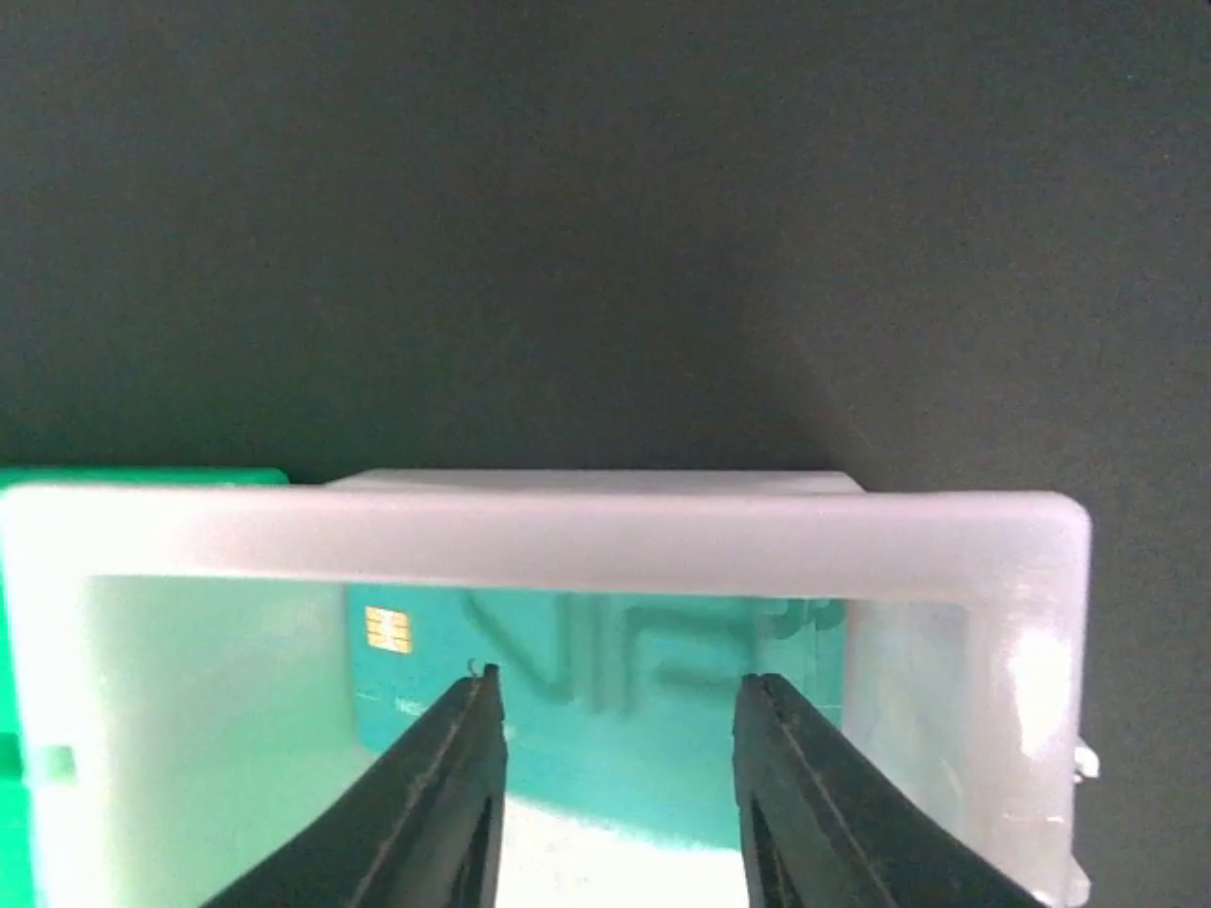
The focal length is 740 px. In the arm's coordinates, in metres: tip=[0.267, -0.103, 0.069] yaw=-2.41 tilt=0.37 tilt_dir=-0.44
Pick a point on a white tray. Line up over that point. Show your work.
White tray: pixel (549, 540)
Where the gripper would land: (652, 611)
Error right in the picture ≈ -0.005 m
Error up in the picture ≈ 0.026 m
Picture right, in the arm's axes = (cos(yaw), sin(yaw)) = (cos(-2.41), sin(-2.41)) = (-0.744, -0.668)
Picture up, in the arm's axes = (-sin(yaw), cos(yaw)) = (0.668, -0.744)
Move = error right × picture right + error up × picture up = -0.005 × (-0.744, -0.668) + 0.026 × (0.668, -0.744) = (0.021, -0.016) m
Target = tip + move = (0.267, -0.103) + (0.021, -0.016) = (0.288, -0.119) m
Distance to move = √(0.021² + (-0.016)²) = 0.026 m
Lined up to begin with (within 0.02 m)? 0.026 ≥ 0.02, so no
